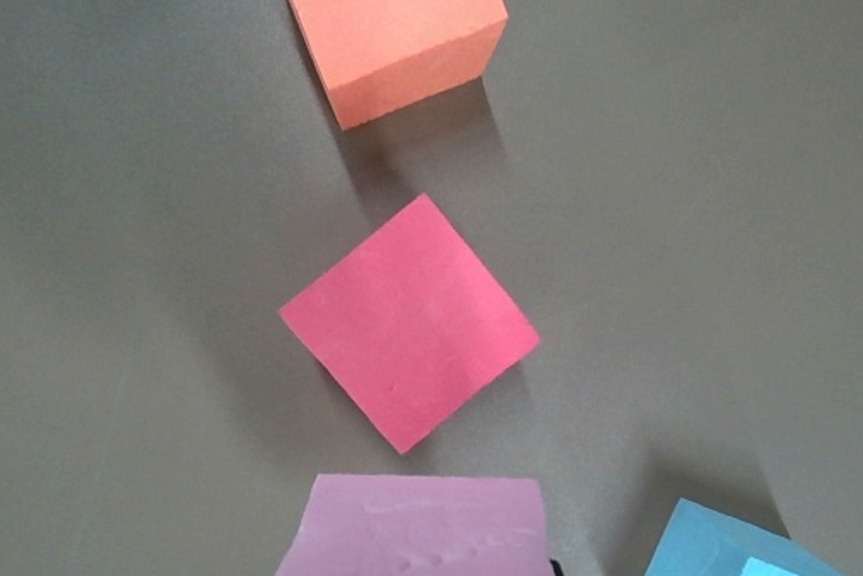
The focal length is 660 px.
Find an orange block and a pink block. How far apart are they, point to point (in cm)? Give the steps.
Orange block: at (402, 24), depth ≈ 19.8 cm
Pink block: at (410, 323), depth ≈ 21.0 cm
Gap in the image plane ≈ 8.9 cm
Depth gap = 21.0 - 19.8 = 1.2 cm
Straight-line distance = √(gap in the image plane² + depth gap²) = √(8.9² + 1.2²) = 9.0 cm
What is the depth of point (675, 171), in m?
0.271
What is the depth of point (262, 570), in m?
0.277
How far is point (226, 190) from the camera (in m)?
0.255
